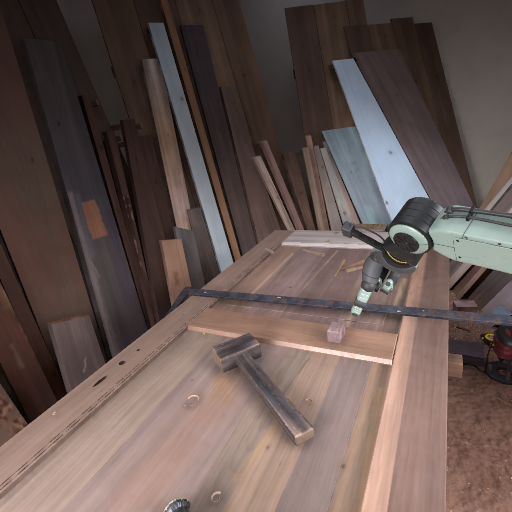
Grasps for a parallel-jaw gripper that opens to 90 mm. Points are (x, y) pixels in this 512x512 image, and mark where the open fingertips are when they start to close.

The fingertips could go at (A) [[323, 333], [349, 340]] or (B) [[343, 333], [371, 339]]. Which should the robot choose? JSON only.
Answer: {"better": "A", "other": "finger_hits_object"}

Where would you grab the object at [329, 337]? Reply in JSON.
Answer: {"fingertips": [[324, 333], [350, 338]]}

